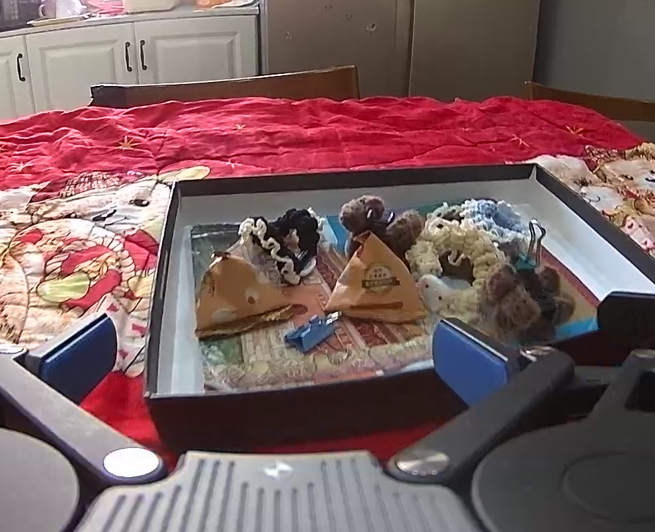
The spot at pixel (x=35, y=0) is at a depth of 153.3cm.
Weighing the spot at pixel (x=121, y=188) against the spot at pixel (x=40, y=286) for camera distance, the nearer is the spot at pixel (x=40, y=286).
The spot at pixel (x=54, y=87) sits 160.9cm from the camera.
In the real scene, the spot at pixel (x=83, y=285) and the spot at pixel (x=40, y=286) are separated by 3.5cm, point to point.
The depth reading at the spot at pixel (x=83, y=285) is 31.2cm.
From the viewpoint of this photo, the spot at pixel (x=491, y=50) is 145.7cm away.
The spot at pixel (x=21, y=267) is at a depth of 32.6cm.
